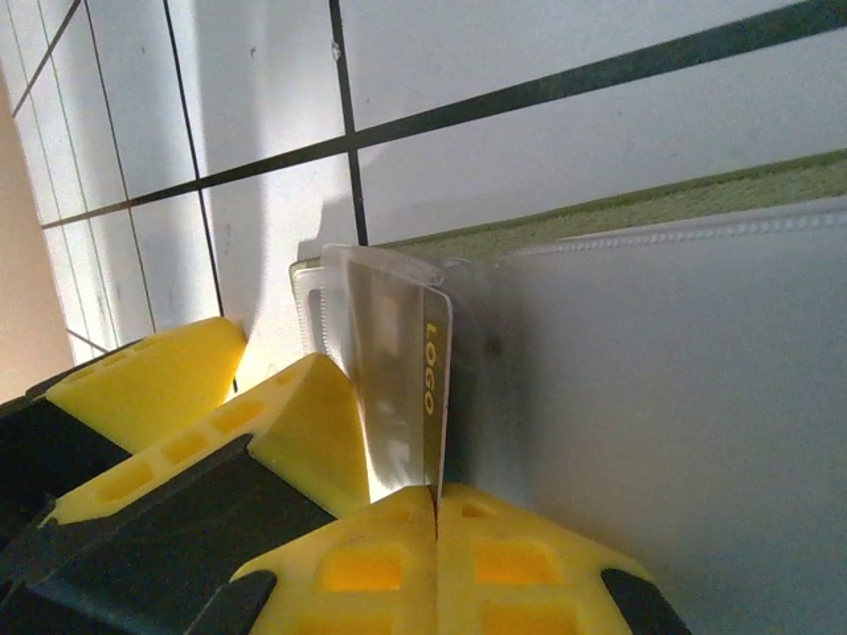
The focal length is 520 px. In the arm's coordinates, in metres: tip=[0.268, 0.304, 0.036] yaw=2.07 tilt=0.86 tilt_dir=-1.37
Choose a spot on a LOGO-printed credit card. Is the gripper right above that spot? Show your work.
LOGO-printed credit card: pixel (430, 384)
Spot straight below the gripper: (504, 477)
Error right in the picture ≈ -0.010 m
Error up in the picture ≈ 0.021 m
Picture right, in the arm's axes = (cos(yaw), sin(yaw)) = (cos(2.07), sin(2.07)) = (-0.479, 0.878)
Picture up, in the arm's axes = (-sin(yaw), cos(yaw)) = (-0.878, -0.479)
Move = error right × picture right + error up × picture up = -0.010 × (-0.479, 0.878) + 0.021 × (-0.878, -0.479) = (-0.014, -0.019) m
Target = tip + move = (0.268, 0.304) + (-0.014, -0.019) = (0.254, 0.285) m
Distance to move = √((-0.014)² + (-0.019)²) = 0.024 m
Lined up (within 0.02 m)? 0.024 ≥ 0.02, so no
